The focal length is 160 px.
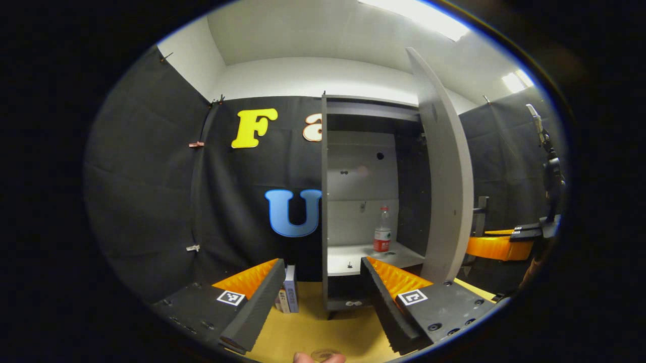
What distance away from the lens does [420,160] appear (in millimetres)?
532

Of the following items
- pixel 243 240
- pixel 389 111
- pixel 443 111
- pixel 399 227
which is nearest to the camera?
pixel 443 111

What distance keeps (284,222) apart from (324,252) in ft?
1.526

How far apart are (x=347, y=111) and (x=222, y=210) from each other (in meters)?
0.857

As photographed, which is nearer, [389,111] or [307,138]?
[389,111]

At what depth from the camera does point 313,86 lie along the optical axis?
3.304ft

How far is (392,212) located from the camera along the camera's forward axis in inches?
28.79

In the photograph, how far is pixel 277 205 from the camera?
0.832m

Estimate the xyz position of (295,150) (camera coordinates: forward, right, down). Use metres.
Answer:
(0.895, -0.151, -0.213)

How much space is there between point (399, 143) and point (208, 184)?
1.083 m

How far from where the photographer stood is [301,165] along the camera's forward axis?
88.5 cm

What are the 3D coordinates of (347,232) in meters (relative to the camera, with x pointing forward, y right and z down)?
(0.714, 0.119, 0.262)

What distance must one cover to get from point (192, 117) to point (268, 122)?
20.30 inches

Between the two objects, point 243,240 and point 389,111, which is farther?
point 243,240

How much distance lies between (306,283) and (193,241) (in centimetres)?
73.5

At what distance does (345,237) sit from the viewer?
0.712 meters

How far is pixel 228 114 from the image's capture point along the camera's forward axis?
86.2 cm

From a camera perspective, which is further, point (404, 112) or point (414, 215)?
point (414, 215)

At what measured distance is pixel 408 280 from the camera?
87 millimetres

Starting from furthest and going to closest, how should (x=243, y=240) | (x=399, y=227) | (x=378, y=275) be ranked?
(x=243, y=240) → (x=399, y=227) → (x=378, y=275)

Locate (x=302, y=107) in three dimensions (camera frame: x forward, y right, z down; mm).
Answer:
(954, -128, -573)

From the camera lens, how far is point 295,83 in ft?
3.268

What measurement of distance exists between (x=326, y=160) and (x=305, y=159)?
0.478 metres
